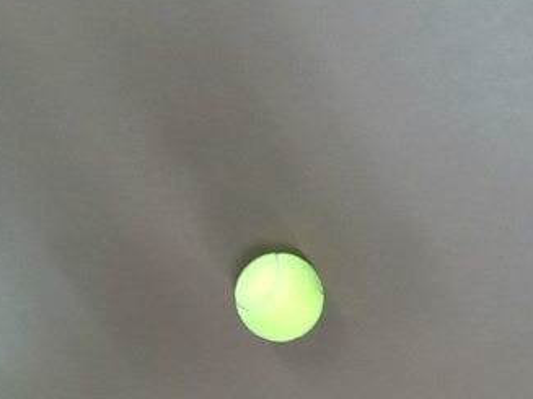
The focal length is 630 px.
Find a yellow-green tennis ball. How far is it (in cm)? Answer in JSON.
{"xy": [281, 293], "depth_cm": 47.0}
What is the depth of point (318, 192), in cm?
49.8
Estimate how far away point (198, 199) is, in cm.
51.2
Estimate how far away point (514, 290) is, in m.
0.50
